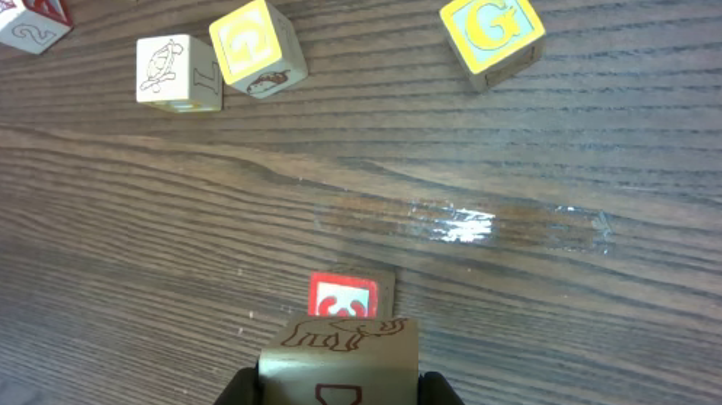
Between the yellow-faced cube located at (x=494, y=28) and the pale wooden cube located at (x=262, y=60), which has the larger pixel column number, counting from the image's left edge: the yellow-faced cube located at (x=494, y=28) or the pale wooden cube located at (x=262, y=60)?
The yellow-faced cube
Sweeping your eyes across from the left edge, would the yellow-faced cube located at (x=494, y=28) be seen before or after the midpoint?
After
